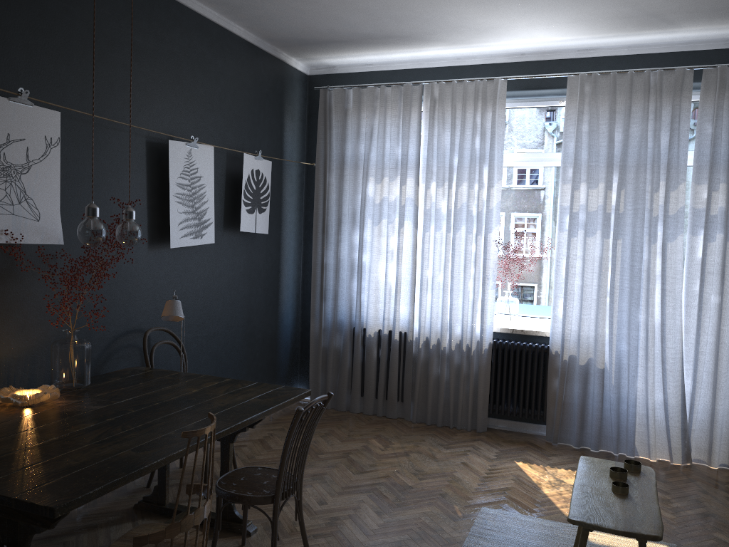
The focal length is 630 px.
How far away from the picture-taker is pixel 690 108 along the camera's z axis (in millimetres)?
4412

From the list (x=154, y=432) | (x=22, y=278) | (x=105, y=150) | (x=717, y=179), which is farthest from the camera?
(x=717, y=179)

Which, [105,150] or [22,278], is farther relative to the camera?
[105,150]

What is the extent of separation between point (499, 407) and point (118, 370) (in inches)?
116

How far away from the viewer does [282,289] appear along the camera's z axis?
547 cm

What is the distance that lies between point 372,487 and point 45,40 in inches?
118

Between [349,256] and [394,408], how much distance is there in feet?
4.38

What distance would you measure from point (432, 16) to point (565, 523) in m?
3.25

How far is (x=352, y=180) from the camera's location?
5.35 metres

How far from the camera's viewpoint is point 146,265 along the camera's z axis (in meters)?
3.85

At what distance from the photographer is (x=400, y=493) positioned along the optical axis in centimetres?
377

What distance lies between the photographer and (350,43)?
4.86m

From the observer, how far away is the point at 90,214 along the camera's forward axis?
8.30 feet

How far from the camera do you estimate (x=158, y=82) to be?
3.85m

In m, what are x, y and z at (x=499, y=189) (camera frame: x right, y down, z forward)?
(1.05, -0.74, 4.93)

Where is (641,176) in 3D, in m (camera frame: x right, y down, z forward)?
(1.97, -0.76, 4.50)

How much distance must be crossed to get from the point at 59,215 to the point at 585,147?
11.7ft

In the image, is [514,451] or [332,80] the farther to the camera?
[332,80]

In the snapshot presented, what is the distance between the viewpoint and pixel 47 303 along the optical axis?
10.5 ft

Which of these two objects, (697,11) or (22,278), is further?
(697,11)

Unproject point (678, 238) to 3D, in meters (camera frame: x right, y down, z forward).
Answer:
(2.21, -0.31, 4.45)

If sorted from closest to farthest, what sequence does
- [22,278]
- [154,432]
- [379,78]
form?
1. [154,432]
2. [22,278]
3. [379,78]

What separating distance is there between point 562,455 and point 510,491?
89 centimetres
